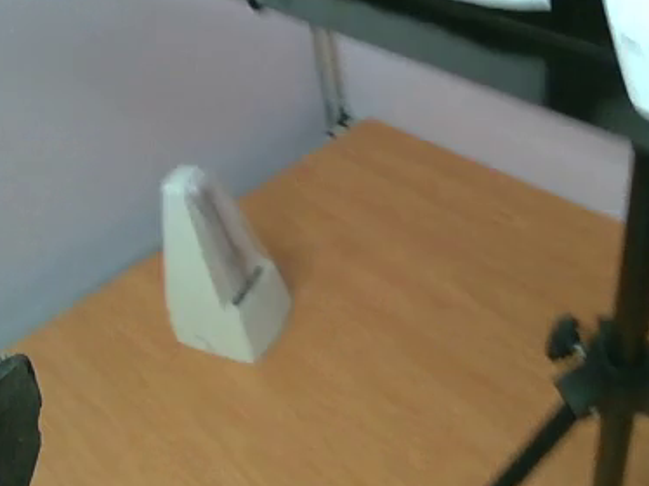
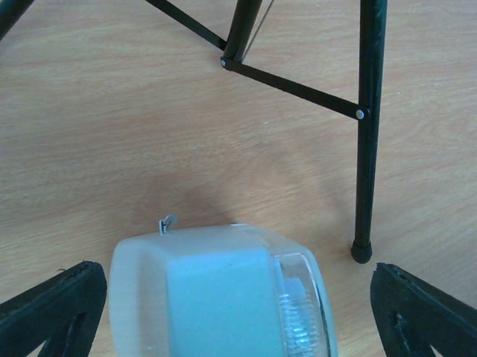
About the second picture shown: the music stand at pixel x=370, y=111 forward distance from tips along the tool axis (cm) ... 11
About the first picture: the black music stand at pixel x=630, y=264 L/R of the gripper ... right
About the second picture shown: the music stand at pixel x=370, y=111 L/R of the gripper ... right
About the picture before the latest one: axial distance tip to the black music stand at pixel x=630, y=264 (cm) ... 18
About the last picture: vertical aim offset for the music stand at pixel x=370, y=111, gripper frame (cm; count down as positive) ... -3
